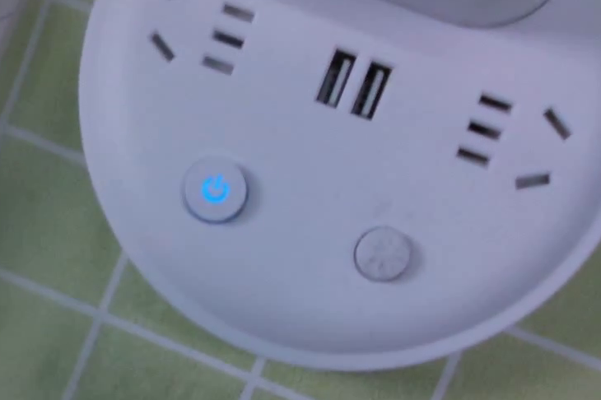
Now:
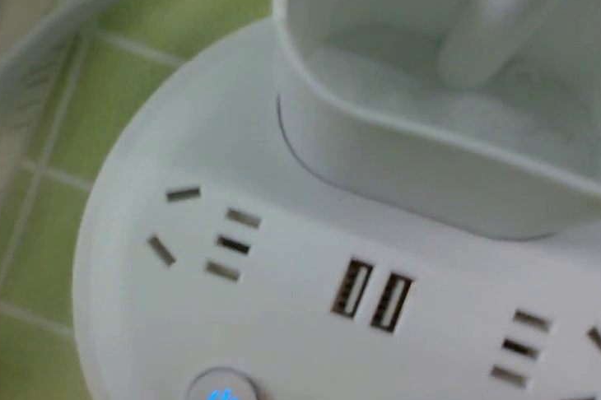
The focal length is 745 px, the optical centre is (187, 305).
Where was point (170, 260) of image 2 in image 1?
[170, 56]
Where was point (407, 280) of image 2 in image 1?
[386, 69]
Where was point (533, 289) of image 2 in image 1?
[497, 73]
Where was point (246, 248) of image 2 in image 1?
[240, 43]
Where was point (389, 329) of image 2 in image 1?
[368, 117]
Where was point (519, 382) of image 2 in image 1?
[482, 161]
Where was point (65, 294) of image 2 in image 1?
[69, 120]
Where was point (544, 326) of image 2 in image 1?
[506, 109]
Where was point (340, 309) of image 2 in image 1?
[324, 99]
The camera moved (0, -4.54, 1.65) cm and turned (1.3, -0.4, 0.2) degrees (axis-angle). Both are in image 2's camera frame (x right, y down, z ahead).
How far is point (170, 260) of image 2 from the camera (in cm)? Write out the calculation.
Same point in image 1: (170, 56)
Lens distortion: small
With the camera's turn undone = (170, 56) rotated by (-1.3, 0.4, -0.2) degrees = (174, 75)
Shift in y = 75 - 260 = -185 px
Pixels from centre = 75 - 305 = -230 px
Depth = (focal length * move down - pixels from centre * move ahead) / shift = (745 * (-4.54) - (-230) * 1.65) / (-185) = (-3382.3 - (-379.5)) / (-185) = -3002.8 / (-185) = 16.2 cm
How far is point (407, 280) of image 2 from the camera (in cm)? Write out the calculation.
Same point in image 1: (386, 69)
Lens distortion: small
With the camera's turn undone = (386, 69) rotated by (-1.3, 0.4, -0.2) degrees = (389, 86)
Shift in y = 86 - 280 = -194 px
Pixels from centre = 86 - 305 = -219 px
Depth = (focal length * move down - pixels from centre * move ahead) / shift = (745 * (-4.54) - (-219) * 1.65) / (-194) = (-3382.3 - (-361.35)) / (-194) = -3020.95 / (-194) = 15.6 cm
